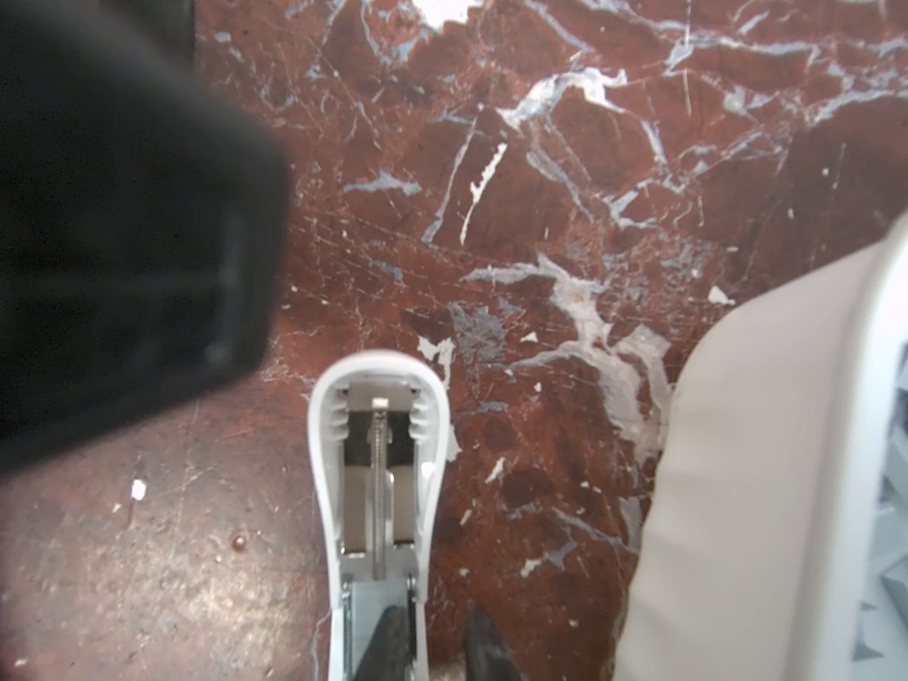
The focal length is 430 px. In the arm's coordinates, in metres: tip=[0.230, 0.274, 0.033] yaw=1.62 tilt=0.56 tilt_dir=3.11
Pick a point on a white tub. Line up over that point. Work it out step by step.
White tub: pixel (733, 679)
Where the gripper would land: (422, 584)
Offset right in the picture ≈ 0.050 m
Offset up in the picture ≈ 0.002 m
Picture right, in the arm's axes = (cos(yaw), sin(yaw)) = (cos(1.62), sin(1.62)) = (-0.049, 0.999)
Picture up, in the arm's axes = (-sin(yaw), cos(yaw)) = (-0.999, -0.049)
Move = offset right × picture right + offset up × picture up = 0.050 × (-0.049, 0.999) + 0.002 × (-0.999, -0.049) = (-0.004, 0.050) m
Goal = tip + move = (0.230, 0.274) + (-0.004, 0.050) = (0.226, 0.324) m
Distance to move = √((-0.004)² + 0.050²) = 0.050 m
Lined up to begin with (within 0.02 m)? 0.050 ≥ 0.02, so no
